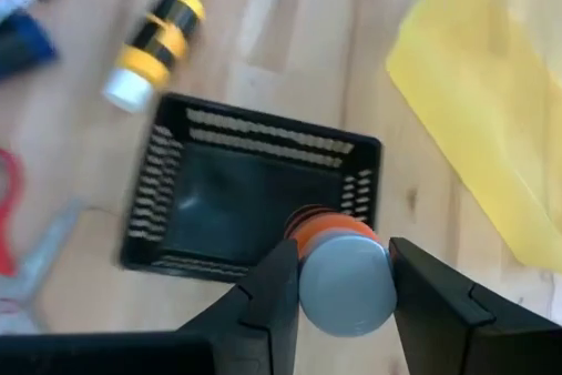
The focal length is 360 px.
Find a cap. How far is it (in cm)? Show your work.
Position in the image: (128, 92)
Edges: (118, 106), (138, 74)
Span in the image = sqrt((138 - 118)^2 + (106 - 74)^2) = 38 px
Actual span: about 2.7 cm
Distance from the camera = focal length * actual span / span in the image = 360 * 2.7 / 38 = 25.6 cm
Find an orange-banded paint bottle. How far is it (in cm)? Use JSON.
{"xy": [157, 46], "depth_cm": 25.5}
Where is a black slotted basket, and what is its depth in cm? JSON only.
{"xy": [238, 164], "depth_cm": 28.2}
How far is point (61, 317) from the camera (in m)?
0.238
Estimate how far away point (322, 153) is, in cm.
27.3
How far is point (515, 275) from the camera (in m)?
0.324
